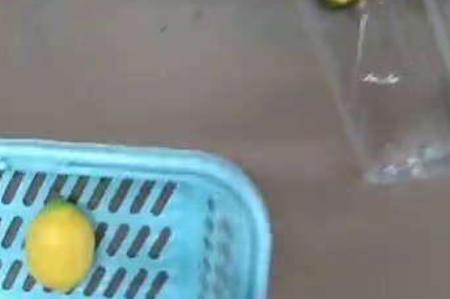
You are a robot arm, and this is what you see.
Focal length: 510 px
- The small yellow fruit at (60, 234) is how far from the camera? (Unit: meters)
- Roughly 0.47 meters
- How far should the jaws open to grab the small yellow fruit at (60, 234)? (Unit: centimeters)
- Roughly 6 centimeters
